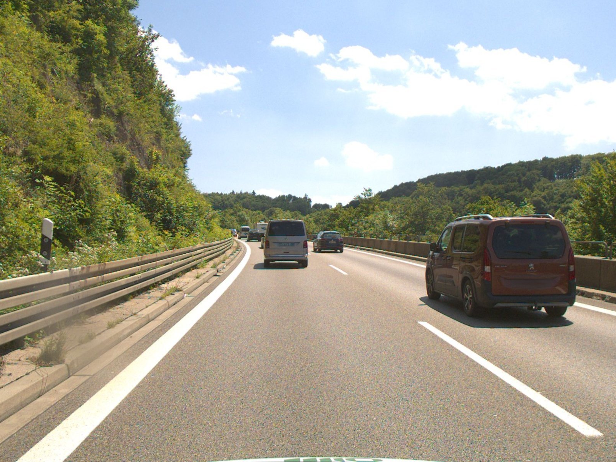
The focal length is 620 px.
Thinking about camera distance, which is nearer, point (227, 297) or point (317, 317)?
point (317, 317)

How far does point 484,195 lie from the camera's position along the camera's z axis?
43.8m

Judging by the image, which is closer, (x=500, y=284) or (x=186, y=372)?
(x=186, y=372)

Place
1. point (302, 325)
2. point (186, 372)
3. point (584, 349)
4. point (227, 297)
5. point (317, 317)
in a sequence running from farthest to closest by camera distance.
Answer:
point (227, 297) > point (317, 317) > point (302, 325) > point (584, 349) > point (186, 372)

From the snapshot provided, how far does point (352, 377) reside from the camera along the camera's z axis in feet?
21.9

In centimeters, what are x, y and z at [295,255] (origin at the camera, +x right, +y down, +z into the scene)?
(-51, 95, 2516)

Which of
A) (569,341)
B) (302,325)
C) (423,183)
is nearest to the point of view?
(569,341)

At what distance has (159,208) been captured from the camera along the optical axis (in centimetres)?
3498

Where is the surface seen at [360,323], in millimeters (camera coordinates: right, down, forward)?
(871, 1479, 10409)

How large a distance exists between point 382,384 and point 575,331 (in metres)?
4.94

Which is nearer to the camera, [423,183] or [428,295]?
[428,295]

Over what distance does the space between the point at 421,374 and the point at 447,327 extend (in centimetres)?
351

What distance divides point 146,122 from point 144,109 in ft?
5.75

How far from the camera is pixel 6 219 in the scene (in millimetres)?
12705

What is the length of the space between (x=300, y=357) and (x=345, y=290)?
28.6 ft

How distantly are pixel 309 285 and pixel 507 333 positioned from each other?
8.40 m

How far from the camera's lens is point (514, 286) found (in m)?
10.3

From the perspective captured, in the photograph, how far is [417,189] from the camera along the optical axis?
7218 cm

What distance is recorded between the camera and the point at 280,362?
7391 millimetres

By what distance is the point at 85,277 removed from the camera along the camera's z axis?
9.33 meters

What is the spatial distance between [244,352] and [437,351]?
8.19 ft

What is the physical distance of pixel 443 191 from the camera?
7187 centimetres

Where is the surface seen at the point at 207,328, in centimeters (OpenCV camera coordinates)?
(-159, 147, 981)
